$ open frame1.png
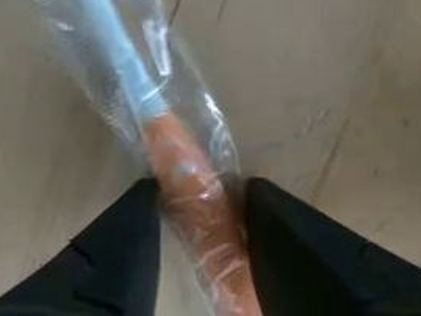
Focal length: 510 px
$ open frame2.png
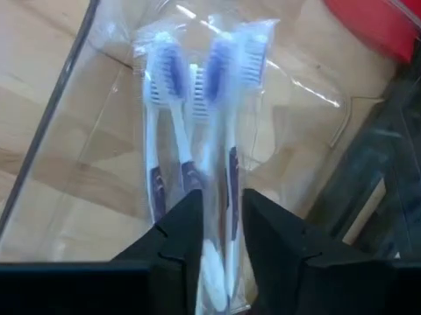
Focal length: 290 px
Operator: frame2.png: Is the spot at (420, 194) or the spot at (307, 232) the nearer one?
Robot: The spot at (307, 232)
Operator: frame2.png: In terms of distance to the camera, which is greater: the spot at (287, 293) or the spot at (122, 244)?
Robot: The spot at (122, 244)
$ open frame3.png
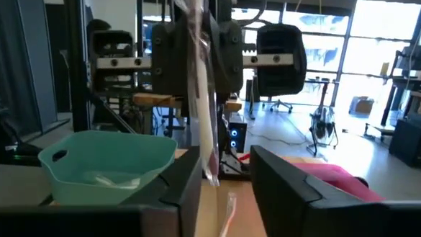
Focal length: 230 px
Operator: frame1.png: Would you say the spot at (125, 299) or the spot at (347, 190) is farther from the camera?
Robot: The spot at (347, 190)
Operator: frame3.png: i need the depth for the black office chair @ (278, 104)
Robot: About 4.874 m
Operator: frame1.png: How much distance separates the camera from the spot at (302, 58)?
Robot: About 0.083 m
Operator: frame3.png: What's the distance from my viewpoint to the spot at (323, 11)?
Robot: About 4.152 m
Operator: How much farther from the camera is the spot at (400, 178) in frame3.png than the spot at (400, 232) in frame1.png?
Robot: 2.371 m
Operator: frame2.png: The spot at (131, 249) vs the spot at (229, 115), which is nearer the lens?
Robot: The spot at (131, 249)
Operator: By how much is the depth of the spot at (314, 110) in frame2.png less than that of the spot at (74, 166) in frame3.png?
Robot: 0.401 m
